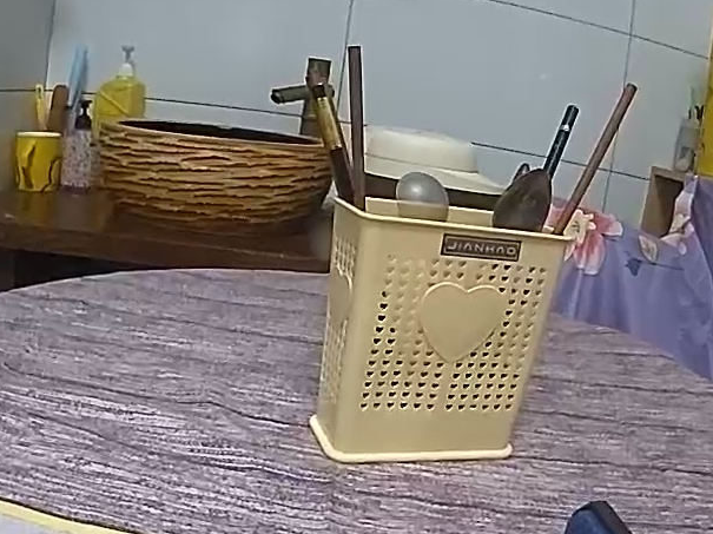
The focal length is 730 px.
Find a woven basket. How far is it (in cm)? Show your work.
Pixel: (175, 172)
Opposite edges: (209, 224), (216, 126)
Span in the image = sqrt((216 - 209)**2 + (224 - 126)**2) = 98 px
Actual span ~ 14.0 cm
Distance = focal length * actual span / span in the image = 730 * 14.0 / 98 = 104.3 cm
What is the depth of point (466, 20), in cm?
132.4
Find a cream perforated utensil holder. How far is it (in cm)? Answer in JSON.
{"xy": [436, 310], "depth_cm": 41.8}
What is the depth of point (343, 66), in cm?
135.9
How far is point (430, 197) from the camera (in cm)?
46.3
